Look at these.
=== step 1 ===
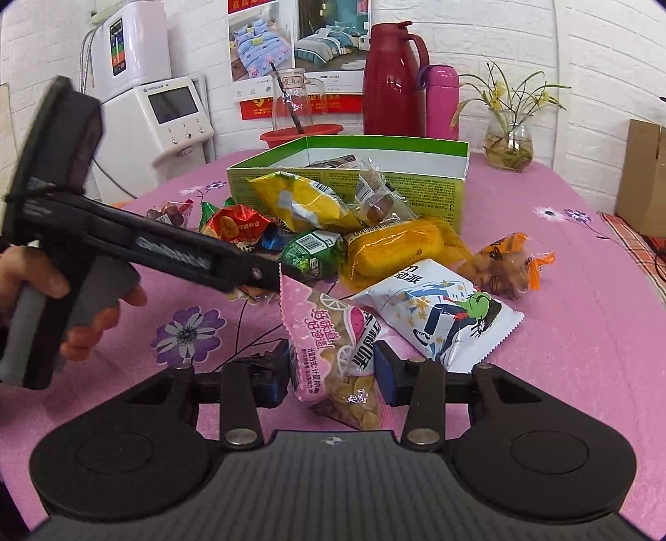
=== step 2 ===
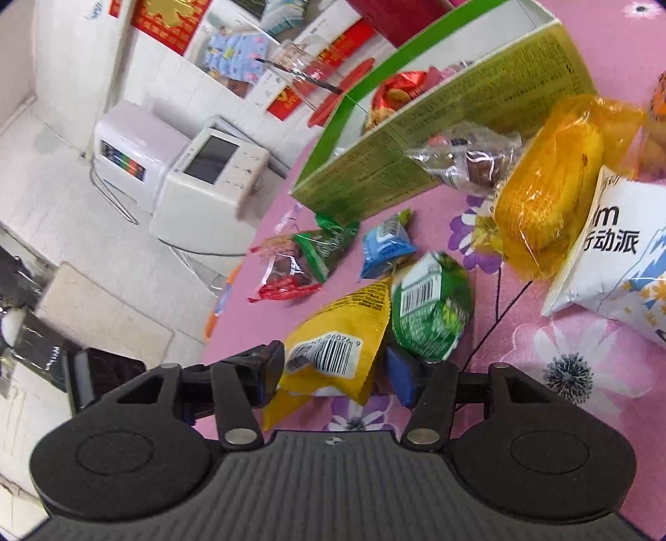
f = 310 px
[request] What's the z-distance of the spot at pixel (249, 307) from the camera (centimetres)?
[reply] 45.9 cm
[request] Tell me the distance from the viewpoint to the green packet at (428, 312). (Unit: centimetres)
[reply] 11.0 cm
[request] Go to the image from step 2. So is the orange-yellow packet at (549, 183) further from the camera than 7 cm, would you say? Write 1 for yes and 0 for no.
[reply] 1
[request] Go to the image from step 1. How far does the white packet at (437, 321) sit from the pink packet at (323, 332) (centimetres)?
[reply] 7.8 cm
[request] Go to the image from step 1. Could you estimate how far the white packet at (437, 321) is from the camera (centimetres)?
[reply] 17.0 cm
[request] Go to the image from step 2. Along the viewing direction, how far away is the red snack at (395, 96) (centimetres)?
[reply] 22.0 cm
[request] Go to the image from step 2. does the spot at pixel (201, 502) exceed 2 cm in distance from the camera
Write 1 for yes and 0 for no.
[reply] 1
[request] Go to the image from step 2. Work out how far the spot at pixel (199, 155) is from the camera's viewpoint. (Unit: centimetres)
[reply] 74.3 cm
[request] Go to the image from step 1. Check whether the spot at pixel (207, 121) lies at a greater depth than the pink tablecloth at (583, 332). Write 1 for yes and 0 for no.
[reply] 1
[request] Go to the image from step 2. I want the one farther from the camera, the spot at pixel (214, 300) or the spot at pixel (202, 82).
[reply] the spot at pixel (214, 300)
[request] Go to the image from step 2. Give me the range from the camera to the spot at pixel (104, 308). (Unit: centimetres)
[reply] 87.6 cm
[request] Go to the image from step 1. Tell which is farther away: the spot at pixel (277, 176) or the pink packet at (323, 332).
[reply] the spot at pixel (277, 176)
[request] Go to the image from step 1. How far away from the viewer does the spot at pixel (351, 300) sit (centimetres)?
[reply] 21.2 cm
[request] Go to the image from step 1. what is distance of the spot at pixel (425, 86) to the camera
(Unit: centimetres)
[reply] 48.1 cm
